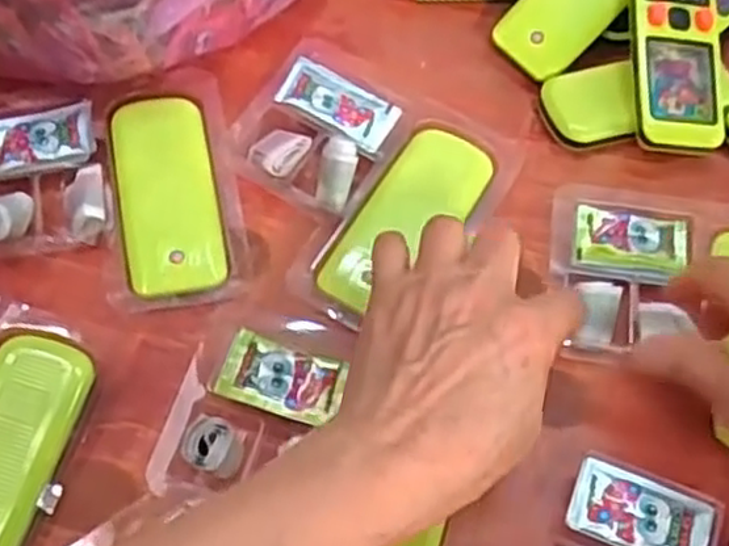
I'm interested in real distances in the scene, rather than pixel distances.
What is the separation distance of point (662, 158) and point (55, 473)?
1.074ft

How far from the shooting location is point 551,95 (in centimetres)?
44.8

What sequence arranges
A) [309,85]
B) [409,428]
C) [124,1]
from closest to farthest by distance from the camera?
[409,428], [124,1], [309,85]

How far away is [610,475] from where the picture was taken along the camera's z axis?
347mm

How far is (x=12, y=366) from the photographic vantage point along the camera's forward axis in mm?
355

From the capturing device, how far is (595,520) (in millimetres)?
339

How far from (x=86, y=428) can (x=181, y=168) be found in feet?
0.423

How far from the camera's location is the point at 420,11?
496 mm

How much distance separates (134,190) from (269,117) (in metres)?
0.076

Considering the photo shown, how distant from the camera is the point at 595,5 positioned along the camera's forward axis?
0.463 metres

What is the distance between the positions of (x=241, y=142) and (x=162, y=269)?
0.253 ft

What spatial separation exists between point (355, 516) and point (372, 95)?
23.9cm

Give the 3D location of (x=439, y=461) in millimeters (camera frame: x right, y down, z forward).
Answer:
(25, 62, 281)

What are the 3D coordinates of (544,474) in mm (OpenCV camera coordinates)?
(77, 87, 367)

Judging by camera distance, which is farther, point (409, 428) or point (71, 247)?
point (71, 247)

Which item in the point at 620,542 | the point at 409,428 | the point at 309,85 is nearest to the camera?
the point at 409,428

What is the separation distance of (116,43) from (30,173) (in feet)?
0.241

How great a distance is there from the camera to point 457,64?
475 millimetres

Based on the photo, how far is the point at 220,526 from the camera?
26.0 centimetres

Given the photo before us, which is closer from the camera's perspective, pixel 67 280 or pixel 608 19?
pixel 67 280

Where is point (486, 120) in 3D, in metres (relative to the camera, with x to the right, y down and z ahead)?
(0.064, -0.080, 0.451)

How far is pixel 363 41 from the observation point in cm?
48.3

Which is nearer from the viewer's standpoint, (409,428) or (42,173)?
(409,428)
